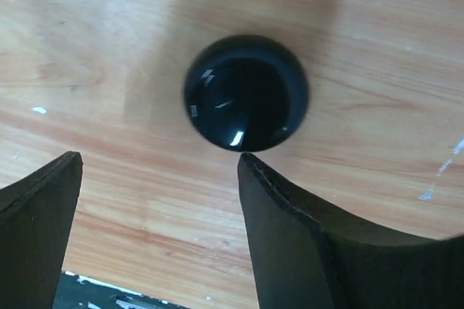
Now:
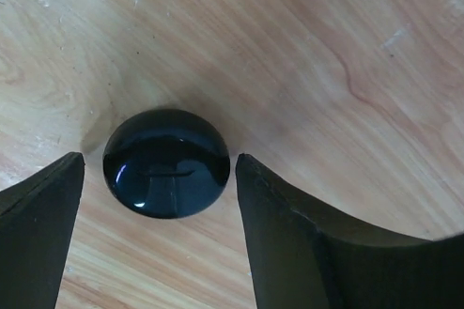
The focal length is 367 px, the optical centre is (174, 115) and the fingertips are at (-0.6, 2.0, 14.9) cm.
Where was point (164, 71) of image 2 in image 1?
[200, 10]
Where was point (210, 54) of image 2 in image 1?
out of view
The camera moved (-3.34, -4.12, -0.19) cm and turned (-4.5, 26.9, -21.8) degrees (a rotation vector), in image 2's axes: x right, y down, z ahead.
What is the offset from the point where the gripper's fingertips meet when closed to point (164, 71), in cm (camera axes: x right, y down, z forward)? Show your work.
Match in image 1: (200, 10)
Lens distortion: small
Without the rotation = (200, 10) rotated by (4.5, -26.9, 21.8) degrees = (71, -44)
Disparity in y = -44 - 71 = -115 px
Pixels from centre = -44 - 115 = -159 px
Depth = (focal length * move down - pixels from centre * move ahead) / disparity = (367 * (-4.12) - (-159) * (-0.19)) / (-115) = (-1512.04 - 30.21) / (-115) = -1542.25 / (-115) = 13.4 cm
Right of the camera = (x - centre x) * depth / focal length = (164 - 174) * 13.4 / 367 = -0.4 cm
Down from the camera = (y - centre y) * depth / focal length = (71 - 115) * 13.4 / 367 = -1.6 cm
Offset = (right, down, depth) - fingertips = (-0.4, -1.6, 13.4) - (-0.6, 2.0, 14.9) = (0.2, -3.6, -1.5) cm
Would the fingertips close on that exact spot? no
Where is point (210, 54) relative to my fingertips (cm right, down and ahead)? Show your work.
Match in image 1: out of view, so can't triangulate
Depth: about 12.9 cm
Right of the camera = (x - centre x) * depth / focal length = (210 - 174) * 12.9 / 367 = 1.3 cm
Down from the camera = (y - centre y) * depth / focal length = (54 - 115) * 12.9 / 367 = -2.1 cm
Offset = (right, down, depth) - fingertips = (1.3, -2.1, 12.9) - (-0.6, 2.0, 14.9) = (1.9, -4.1, -2.0) cm
Would the fingertips close on that exact spot? no
